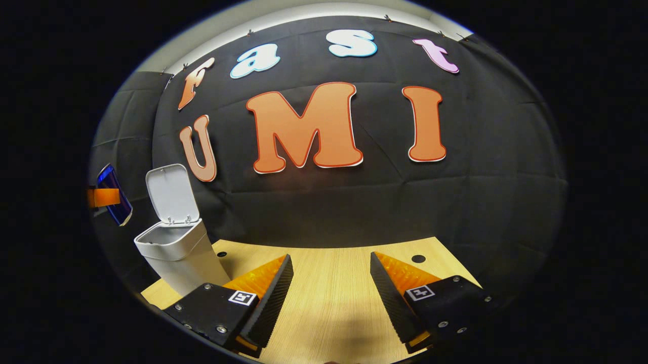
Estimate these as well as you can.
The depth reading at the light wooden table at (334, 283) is 0.421m.
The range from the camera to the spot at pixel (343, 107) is 0.454m.
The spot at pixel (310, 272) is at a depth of 0.485m.
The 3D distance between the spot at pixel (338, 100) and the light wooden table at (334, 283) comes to 0.655m.
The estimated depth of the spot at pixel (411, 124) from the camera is 0.445m.
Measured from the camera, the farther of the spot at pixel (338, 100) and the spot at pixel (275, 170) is the spot at pixel (275, 170).
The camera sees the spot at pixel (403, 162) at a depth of 0.484m.
